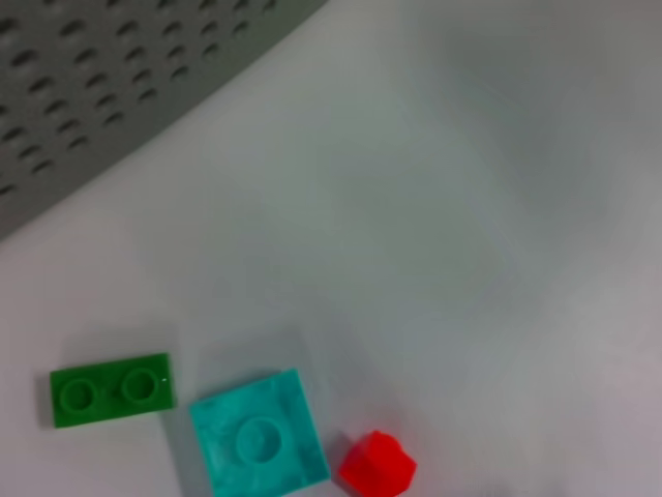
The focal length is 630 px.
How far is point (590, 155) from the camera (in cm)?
21.3
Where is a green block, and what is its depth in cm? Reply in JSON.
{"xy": [112, 389], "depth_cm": 17.3}
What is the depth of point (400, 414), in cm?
19.1
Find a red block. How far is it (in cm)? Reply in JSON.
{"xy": [378, 464], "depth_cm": 17.5}
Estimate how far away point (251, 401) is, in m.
0.178
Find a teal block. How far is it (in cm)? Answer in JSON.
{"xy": [260, 436], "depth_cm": 17.7}
